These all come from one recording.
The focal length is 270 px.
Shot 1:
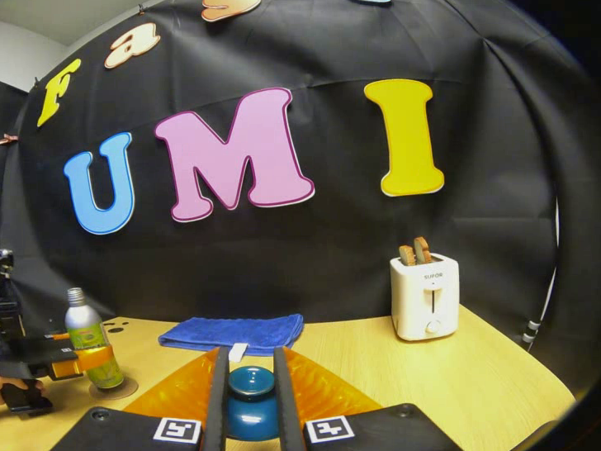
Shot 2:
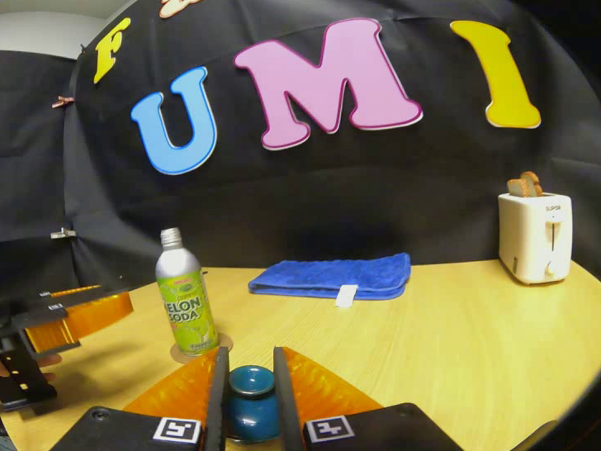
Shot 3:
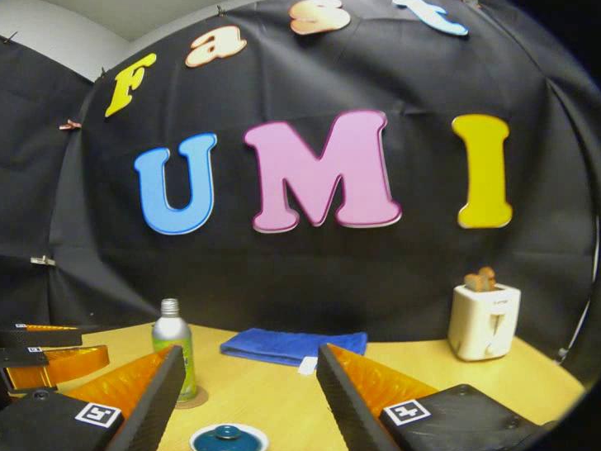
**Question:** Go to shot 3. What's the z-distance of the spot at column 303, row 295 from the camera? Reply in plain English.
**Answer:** That's 70.1 cm.

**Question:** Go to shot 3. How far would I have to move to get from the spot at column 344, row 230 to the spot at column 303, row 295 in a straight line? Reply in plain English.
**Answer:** 22.8 cm

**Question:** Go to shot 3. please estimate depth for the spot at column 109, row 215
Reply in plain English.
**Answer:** Depth: 85.4 cm.

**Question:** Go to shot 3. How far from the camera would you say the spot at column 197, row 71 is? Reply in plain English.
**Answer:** About 78.0 cm.

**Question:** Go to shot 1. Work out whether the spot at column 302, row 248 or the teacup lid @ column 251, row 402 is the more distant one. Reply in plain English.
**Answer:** I think the spot at column 302, row 248.

